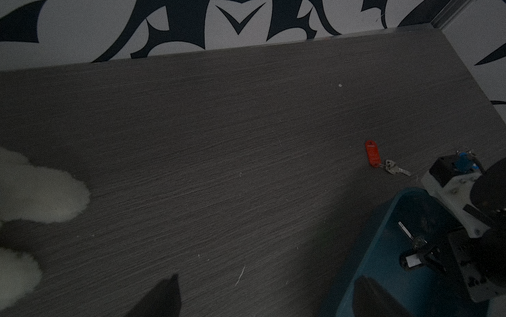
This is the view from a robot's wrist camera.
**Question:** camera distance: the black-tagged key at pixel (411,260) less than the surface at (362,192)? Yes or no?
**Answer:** yes

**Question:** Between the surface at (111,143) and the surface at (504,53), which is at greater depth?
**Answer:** surface at (504,53)

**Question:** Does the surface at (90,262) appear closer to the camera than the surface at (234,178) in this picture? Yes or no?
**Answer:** yes

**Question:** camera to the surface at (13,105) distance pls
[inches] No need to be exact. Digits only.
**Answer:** 12

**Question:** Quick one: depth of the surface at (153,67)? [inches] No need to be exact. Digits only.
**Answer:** 15

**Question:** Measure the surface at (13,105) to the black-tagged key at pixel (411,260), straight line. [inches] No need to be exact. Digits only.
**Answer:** 22

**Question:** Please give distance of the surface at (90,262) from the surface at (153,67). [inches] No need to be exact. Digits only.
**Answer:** 11

